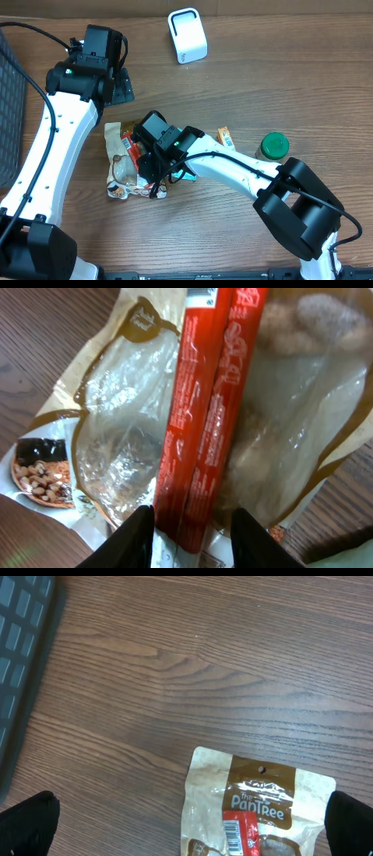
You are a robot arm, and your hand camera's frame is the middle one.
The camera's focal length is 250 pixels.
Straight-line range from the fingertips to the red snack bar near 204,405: 44 millimeters.
